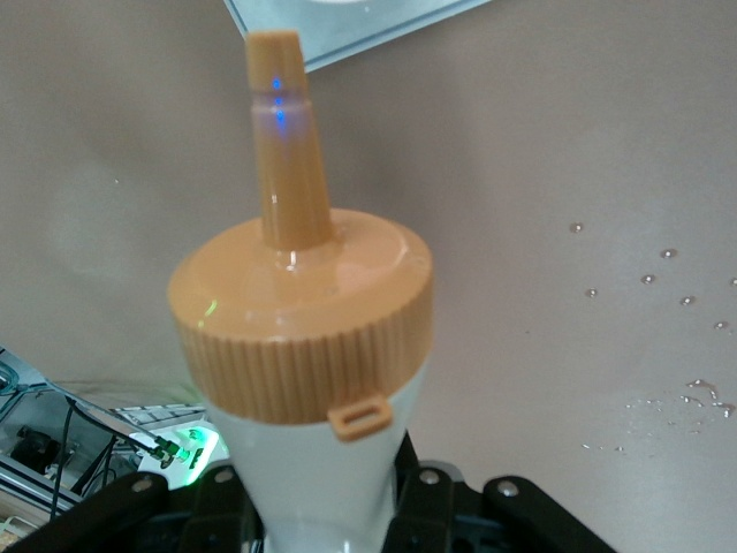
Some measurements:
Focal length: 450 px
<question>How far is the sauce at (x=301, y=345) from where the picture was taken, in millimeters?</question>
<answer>~66 mm</answer>
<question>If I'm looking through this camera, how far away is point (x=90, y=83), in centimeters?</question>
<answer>~29.0 cm</answer>
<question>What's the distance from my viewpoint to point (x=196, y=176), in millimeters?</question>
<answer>~329 mm</answer>
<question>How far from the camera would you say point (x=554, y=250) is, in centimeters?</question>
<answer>~33.0 cm</answer>
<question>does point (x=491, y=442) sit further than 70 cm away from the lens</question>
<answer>No</answer>
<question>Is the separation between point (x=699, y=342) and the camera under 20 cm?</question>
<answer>No</answer>
